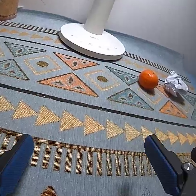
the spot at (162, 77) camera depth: 13 in.
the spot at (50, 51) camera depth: 10 in.
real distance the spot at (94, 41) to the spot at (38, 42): 5 in.
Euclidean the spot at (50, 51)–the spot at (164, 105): 9 in.
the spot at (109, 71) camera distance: 10 in.
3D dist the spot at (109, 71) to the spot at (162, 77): 6 in.
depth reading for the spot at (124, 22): 15 in.
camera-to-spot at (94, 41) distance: 12 in.
